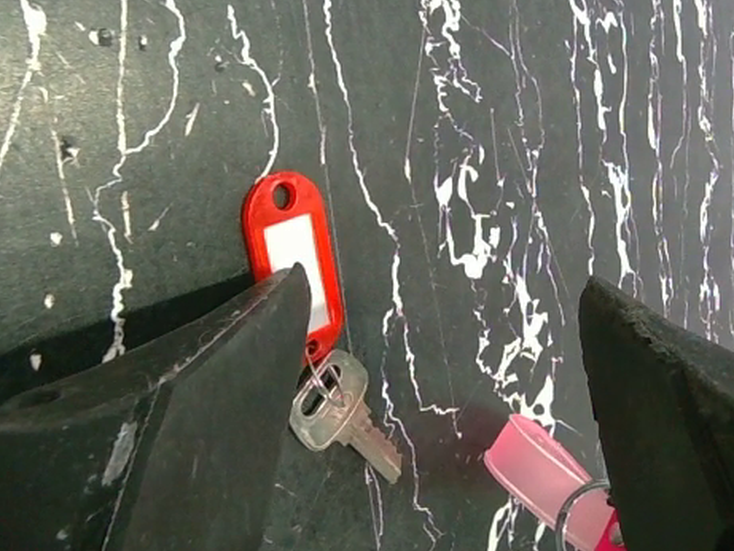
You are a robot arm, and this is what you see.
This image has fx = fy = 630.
Q1. The metal key near x=328, y=410: nearer than 8cm to the end effector's fingertips?
A1. yes

Q2. How far ahead along the tool axis is the red tag near x=287, y=231 from the TCP in centimeters? Leave out the unit.
A2. 1.0

Q3. Looking at the gripper, is the red tag near x=287, y=231 off to its left or its right?
A3. left

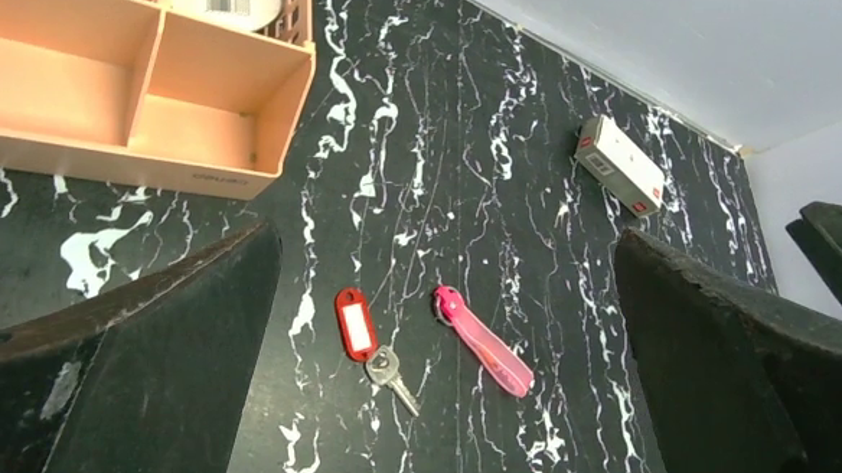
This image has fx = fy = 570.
Q4. The metal key near x=382, y=368: nearer than 10cm to the end effector's fingertips?
A4. no

Q5. How far ahead along the tool axis is the red-headed key near x=356, y=329 from the TCP in centimeters? Leave out the unit.
A5. 7.5

Q6. Looking at the gripper, is the red-headed key near x=356, y=329 off to its left or its right?
A6. left

